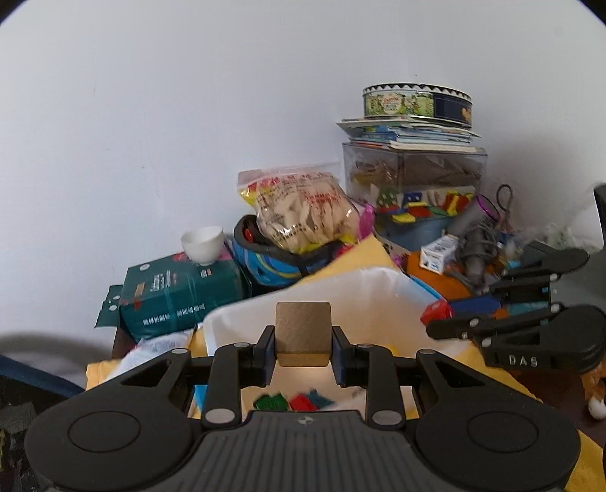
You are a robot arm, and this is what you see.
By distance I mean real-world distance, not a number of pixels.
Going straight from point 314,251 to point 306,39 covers 21.8 inches.
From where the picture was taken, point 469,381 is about 2.9 inches away.
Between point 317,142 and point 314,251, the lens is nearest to point 314,251.
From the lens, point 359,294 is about 15.8 inches away.
